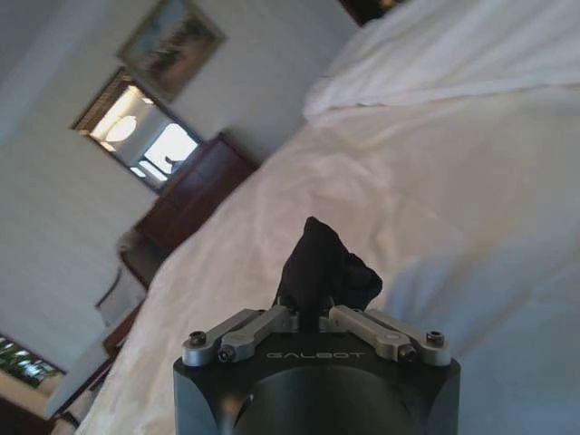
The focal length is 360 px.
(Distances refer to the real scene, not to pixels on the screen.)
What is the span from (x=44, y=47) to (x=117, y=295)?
239.7 cm

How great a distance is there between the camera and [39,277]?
12.106 ft

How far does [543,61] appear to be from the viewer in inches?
14.16

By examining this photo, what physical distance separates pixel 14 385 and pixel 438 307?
5778 millimetres

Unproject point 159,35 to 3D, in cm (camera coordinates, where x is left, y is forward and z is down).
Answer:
(112.6, 315.0, -165.9)

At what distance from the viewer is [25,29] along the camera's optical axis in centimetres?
275.7

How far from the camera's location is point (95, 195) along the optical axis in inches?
137.96

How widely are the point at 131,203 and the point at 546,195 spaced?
373.4 centimetres

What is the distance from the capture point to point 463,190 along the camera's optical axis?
34.6 centimetres

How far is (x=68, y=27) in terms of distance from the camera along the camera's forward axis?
3051mm

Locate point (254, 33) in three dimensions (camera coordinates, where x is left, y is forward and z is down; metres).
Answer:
(0.290, 3.227, -1.711)

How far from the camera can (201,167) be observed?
120.84 inches

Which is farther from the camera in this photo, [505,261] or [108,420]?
[108,420]

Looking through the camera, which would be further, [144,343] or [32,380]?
[32,380]

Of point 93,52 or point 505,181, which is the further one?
point 93,52

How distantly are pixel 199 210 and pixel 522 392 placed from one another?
3121mm

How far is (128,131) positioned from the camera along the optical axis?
3.345 metres
